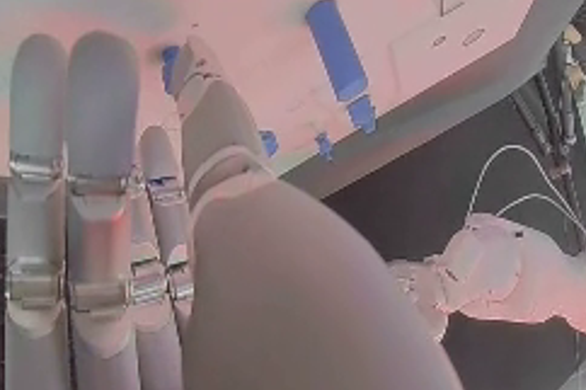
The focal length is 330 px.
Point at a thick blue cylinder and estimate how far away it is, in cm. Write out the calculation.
Position in the image: (347, 78)
Edges: (318, 1), (355, 98)
Size in pixels = √((355 - 318)² + (98 - 1)²) = 104 px
Actual size ≈ 4.3 cm
Distance = focal length × actual size / size in pixels = 330 × 4.3 / 104 = 13.6 cm
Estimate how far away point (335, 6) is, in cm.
14.7
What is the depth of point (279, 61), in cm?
19.7
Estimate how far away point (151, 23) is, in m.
0.13
